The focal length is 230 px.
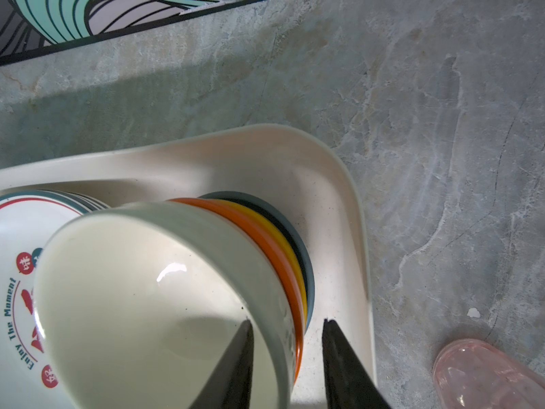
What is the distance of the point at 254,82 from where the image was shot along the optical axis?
0.644 feet

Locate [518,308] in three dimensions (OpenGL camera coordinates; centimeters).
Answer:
(17.9, -7.1, -15.6)

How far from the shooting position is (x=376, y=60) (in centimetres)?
17.4

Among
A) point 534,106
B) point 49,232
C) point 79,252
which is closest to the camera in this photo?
point 79,252

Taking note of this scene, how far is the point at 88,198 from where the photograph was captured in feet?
0.656

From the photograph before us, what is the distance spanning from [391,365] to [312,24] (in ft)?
0.864

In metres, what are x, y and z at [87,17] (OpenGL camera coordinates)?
(-0.178, 0.169, -0.232)

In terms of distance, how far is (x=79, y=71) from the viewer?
0.235 m

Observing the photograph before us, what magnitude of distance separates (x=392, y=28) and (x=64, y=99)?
308mm

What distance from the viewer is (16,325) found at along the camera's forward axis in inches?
8.65

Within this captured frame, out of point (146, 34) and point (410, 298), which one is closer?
point (410, 298)

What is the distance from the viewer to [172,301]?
0.125 metres

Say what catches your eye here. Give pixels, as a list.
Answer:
- cream plastic bin [358,212]
- pink cup [493,375]

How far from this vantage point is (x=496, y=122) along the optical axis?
157mm

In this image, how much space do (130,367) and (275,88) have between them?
196mm

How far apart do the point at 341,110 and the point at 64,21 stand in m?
0.280

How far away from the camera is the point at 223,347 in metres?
0.123

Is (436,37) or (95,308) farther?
(436,37)
